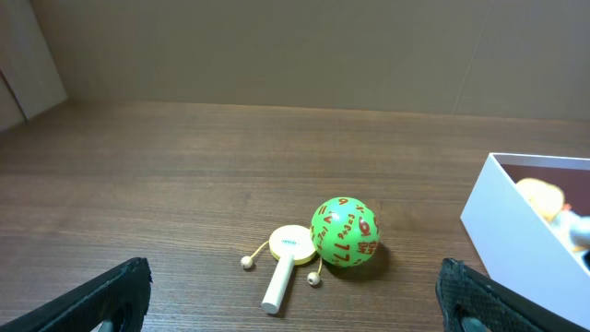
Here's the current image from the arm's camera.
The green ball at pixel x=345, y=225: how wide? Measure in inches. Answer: Probably around 2.5 inches.
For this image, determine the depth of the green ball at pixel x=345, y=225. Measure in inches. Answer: I'd say 10.3 inches.
